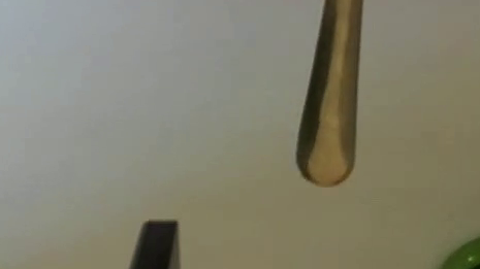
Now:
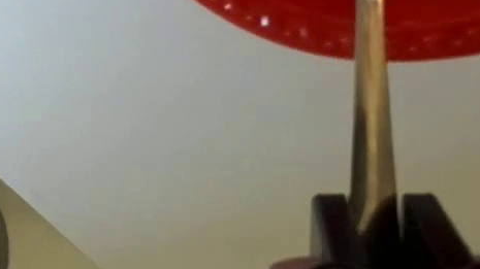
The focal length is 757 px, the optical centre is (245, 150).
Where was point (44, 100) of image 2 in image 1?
out of view
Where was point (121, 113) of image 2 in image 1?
[29, 98]
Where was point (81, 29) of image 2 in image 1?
out of view
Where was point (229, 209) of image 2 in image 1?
[147, 191]
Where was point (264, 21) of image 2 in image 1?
out of view
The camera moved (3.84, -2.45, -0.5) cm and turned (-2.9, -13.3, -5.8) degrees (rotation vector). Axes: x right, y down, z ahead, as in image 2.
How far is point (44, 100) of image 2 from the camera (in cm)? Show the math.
In image 1: out of view, so can't triangulate
Depth ≈ 30.3 cm
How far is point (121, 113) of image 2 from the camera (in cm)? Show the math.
In image 1: (29, 98)
Lens distortion: small
With the camera's turn undone = (29, 98) rotated by (2.9, 13.3, 5.8) degrees = (217, 50)
Shift in x = 217 - 121 = 96 px
Pixels from centre = 217 - 245 = -28 px
Depth = (focal length * move right - pixels from centre * move ahead) / shift = (757 * 3.84 - (-28) * (-0.5)) / 96 = (2906.88 - 14) / 96 = 2892.88 / 96 = 30.1 cm
